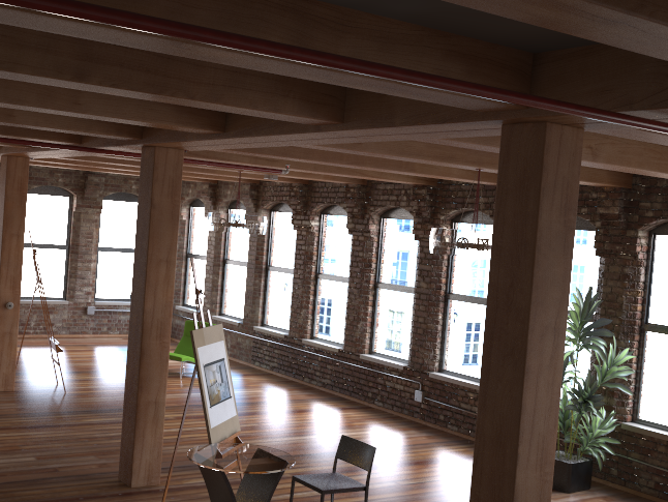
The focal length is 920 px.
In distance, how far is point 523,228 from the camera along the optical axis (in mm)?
4619

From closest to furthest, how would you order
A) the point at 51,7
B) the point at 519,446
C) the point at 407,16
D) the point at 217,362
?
the point at 51,7
the point at 407,16
the point at 519,446
the point at 217,362

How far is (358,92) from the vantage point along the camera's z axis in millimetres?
5542

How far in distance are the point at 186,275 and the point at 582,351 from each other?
9534 millimetres

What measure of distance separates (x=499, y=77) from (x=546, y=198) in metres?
0.66

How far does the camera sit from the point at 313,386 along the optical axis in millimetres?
14085

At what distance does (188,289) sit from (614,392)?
10.0 meters

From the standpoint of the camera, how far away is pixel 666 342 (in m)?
9.56

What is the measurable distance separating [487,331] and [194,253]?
44.4 feet

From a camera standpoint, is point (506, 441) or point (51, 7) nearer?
point (51, 7)

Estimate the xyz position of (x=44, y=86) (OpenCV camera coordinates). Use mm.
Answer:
(-1914, -1089, 5974)

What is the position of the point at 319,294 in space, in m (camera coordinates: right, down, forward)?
(-0.24, 0.68, 14.41)

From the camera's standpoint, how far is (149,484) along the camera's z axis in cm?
825

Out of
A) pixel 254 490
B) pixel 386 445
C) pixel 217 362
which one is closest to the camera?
pixel 254 490

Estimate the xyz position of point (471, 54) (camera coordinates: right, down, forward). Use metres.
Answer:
(0.62, -0.89, 4.21)

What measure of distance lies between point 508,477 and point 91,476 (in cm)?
499

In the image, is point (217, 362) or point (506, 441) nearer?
point (506, 441)

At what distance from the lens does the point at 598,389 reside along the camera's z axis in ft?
32.8

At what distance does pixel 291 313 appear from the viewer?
14716 millimetres

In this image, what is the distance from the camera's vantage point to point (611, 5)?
2.49m

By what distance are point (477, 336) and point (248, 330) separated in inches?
206

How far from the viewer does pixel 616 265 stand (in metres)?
9.87

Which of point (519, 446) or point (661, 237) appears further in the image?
point (661, 237)
